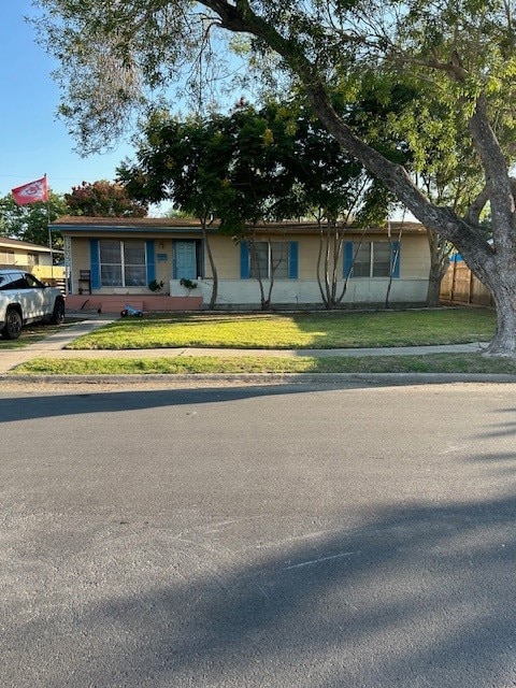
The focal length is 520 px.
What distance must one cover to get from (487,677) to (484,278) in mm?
8714

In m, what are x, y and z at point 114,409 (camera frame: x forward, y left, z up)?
(6.86, 1.91, -0.86)

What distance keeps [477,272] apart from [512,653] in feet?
28.1

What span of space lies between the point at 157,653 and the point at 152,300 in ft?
58.9

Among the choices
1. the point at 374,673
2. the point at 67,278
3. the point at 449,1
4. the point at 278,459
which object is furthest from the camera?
the point at 67,278

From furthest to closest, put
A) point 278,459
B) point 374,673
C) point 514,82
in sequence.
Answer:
point 514,82 > point 278,459 > point 374,673

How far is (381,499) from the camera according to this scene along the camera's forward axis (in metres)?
3.98

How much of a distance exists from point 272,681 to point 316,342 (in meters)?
9.39

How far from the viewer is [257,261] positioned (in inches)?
792

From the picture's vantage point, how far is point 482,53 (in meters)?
8.74

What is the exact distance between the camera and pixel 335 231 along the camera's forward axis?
20.4 m

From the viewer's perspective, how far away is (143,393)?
7762 mm

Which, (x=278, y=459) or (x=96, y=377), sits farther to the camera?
(x=96, y=377)

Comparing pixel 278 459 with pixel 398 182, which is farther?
pixel 398 182

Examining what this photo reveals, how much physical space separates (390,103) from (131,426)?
12810 millimetres

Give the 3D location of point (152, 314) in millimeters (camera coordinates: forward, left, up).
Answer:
(18344, 3760, 1050)

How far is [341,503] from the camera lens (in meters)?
3.91

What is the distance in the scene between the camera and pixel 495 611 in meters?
2.68

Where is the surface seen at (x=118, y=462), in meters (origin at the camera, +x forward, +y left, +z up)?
(4.80, 1.29, -1.10)

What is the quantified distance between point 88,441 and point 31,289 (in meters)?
10.3

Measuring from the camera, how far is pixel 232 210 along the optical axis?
16422 millimetres

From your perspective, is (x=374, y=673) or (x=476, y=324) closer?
(x=374, y=673)

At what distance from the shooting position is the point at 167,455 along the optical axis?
16.4ft
